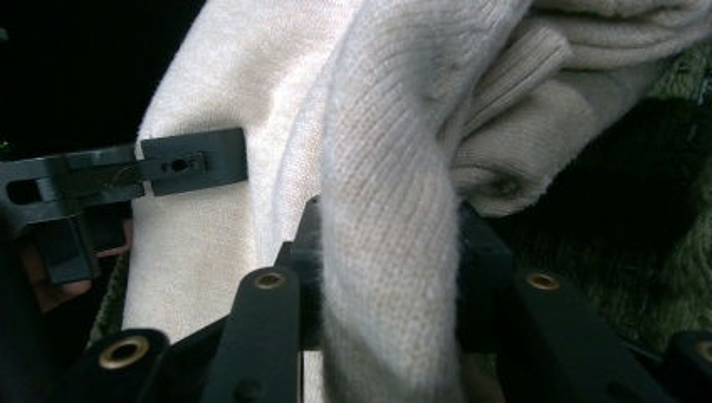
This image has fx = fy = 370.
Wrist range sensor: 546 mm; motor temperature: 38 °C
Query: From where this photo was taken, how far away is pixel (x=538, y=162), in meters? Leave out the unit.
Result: 0.096
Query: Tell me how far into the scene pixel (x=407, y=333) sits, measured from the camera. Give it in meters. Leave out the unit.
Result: 0.062
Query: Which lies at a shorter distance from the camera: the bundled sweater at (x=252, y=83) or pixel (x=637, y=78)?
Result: pixel (x=637, y=78)
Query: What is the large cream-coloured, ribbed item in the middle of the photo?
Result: It looks like a bunched-up knitted garment, probably a sweater.
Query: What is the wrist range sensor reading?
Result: The wrist range sensor reads 546 mm.
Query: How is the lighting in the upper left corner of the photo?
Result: Very dark, almost black
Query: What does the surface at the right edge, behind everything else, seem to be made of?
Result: Dark green, fuzzy fabric
